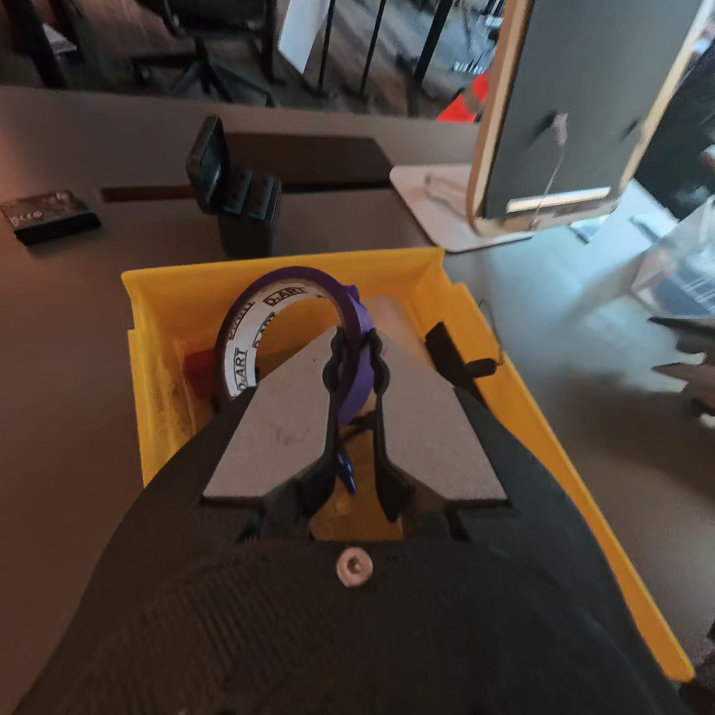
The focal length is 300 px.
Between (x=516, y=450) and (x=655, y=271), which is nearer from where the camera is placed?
(x=516, y=450)

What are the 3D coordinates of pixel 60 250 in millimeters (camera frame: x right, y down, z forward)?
(-251, -90, 253)

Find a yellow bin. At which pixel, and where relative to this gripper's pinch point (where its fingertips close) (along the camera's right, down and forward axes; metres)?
(425,270), offset (0.057, -0.057, 0.097)

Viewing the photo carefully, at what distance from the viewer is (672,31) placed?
312mm

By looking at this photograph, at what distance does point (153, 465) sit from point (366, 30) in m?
3.931

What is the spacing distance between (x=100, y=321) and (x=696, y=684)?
0.586 meters

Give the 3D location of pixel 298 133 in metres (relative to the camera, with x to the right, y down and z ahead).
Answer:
(-0.084, -0.317, 0.425)

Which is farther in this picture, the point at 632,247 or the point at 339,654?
the point at 632,247

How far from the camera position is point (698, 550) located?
30.7 centimetres

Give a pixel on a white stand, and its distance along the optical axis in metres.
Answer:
[445,209], 0.444 metres

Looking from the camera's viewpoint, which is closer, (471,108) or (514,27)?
(514,27)

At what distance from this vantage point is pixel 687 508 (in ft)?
1.073

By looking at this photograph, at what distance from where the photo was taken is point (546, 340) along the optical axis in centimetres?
38.3

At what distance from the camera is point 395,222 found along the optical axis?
401 mm

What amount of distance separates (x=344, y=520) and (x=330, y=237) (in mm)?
293

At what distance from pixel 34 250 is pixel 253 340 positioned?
0.730 ft

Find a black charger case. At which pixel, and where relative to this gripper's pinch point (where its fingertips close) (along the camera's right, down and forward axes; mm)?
(240,193), offset (-106, -133, 118)

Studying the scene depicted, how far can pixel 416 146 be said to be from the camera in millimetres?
506

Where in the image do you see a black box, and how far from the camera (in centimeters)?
(50, 220), 24.8 centimeters

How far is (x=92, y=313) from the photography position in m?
0.239

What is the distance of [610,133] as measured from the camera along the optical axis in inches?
13.34
